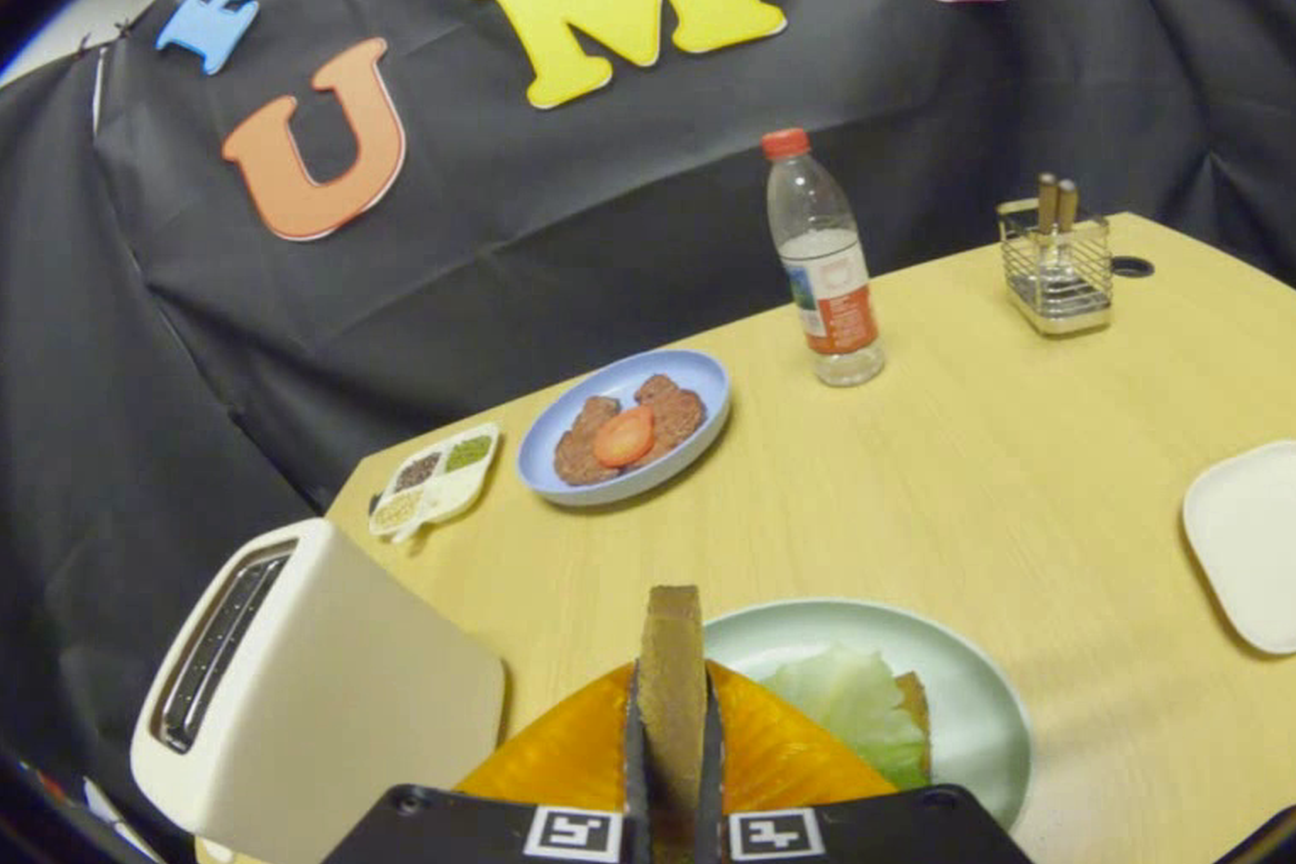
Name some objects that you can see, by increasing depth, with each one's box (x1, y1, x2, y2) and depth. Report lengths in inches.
1. plastic bottle: [762, 127, 884, 386], 14.5 in
2. metal wire basket: [998, 198, 1113, 335], 14.6 in
3. tomato slice: [593, 405, 654, 468], 18.3 in
4. brown meat patty: [554, 396, 622, 486], 18.8 in
5. brown meat patty: [629, 386, 706, 469], 18.9 in
6. blue plate: [517, 349, 730, 507], 20.5 in
7. colorful letter: [222, 37, 405, 241], 23.6 in

